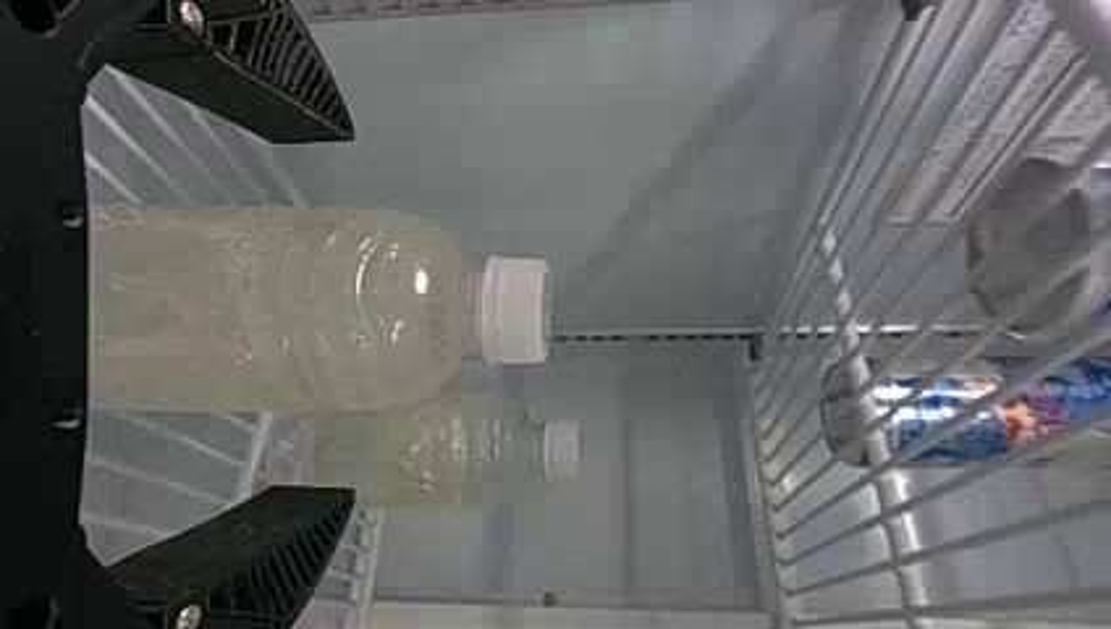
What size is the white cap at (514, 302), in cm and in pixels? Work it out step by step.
Real span ≈ 2.9 cm
Edge pixels: (514, 260), (514, 362)
Span in pixels = 362 − 260 = 102 px
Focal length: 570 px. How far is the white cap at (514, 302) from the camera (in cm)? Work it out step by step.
Distance from the camera = focal length × real span ÷ span in pixels = 570 × 2.9 ÷ 102 = 16.2 cm
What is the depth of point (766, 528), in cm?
37.8
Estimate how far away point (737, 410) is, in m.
0.450
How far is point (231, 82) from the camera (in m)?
0.133
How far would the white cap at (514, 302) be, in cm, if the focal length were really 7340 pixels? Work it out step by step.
Distance from the camera = focal length × real span ÷ span in pixels = 7340 × 2.9 ÷ 102 = 208.7 cm
